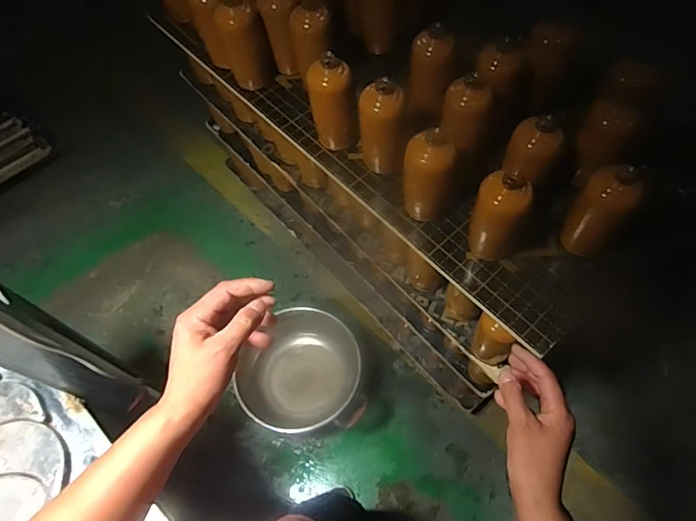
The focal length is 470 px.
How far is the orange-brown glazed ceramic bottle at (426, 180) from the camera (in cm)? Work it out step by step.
Edges: (437, 127), (420, 222)
Physical size ≈ 16.3 cm
Apparent size = √((437 - 420)² + (222 - 127)²) = 97 px
Depth = focal length · physical size / apparent size = 470 · 16.3 / 97 = 79.0 cm
